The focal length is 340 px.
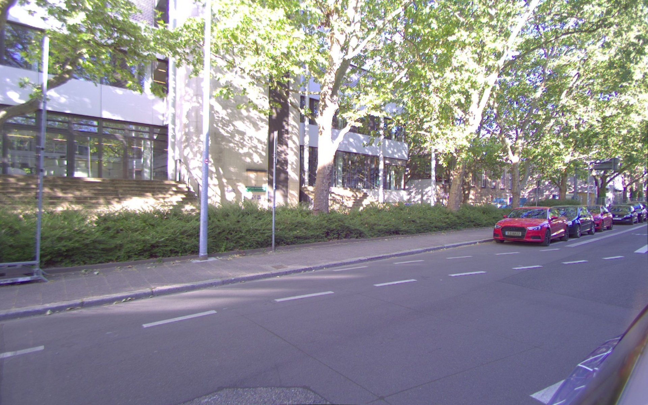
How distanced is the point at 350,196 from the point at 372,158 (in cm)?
1624

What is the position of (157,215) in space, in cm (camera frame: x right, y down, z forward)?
(-436, 43, 897)

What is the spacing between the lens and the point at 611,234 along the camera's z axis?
15841 millimetres

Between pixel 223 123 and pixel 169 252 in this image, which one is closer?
pixel 169 252

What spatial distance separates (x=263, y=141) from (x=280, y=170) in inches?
74.9

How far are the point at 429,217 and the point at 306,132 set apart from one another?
986 cm

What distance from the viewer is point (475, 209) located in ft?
57.4

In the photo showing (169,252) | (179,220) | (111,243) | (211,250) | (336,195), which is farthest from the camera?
(336,195)

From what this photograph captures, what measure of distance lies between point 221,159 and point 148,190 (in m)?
3.71

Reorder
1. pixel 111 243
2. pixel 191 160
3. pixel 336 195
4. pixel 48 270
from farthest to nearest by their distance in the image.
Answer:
pixel 336 195 > pixel 191 160 > pixel 111 243 > pixel 48 270

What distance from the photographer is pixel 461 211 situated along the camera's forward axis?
1696cm

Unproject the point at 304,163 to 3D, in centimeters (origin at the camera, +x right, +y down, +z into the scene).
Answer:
(-99, -216, 2149)

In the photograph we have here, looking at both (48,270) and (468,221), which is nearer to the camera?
(48,270)

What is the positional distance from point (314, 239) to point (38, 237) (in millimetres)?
6652

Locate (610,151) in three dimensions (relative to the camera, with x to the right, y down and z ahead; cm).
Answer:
(3120, -485, 3591)

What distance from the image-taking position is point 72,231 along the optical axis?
687cm

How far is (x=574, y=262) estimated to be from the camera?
8410 millimetres

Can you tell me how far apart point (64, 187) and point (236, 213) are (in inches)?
324

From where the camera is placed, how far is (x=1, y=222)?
6.86m

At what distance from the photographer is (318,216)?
11204 mm

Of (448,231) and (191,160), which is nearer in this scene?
(448,231)

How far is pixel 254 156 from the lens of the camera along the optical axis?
18024 millimetres

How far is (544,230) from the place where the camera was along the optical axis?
11927 millimetres
